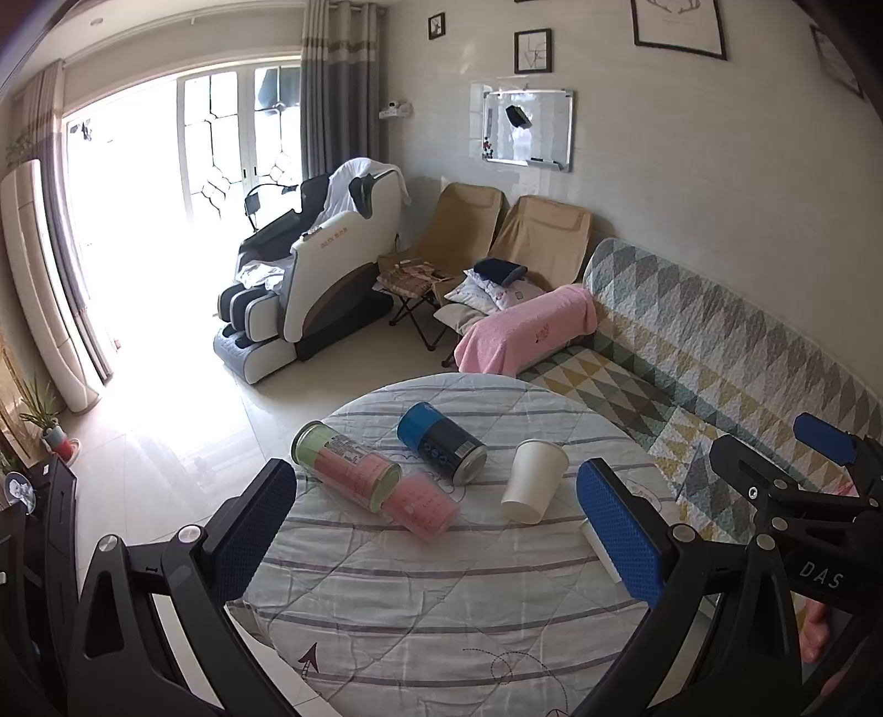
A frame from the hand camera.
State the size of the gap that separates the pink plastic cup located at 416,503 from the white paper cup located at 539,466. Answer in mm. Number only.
55
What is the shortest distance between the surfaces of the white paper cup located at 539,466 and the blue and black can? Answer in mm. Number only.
34
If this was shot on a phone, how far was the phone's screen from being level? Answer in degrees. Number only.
55
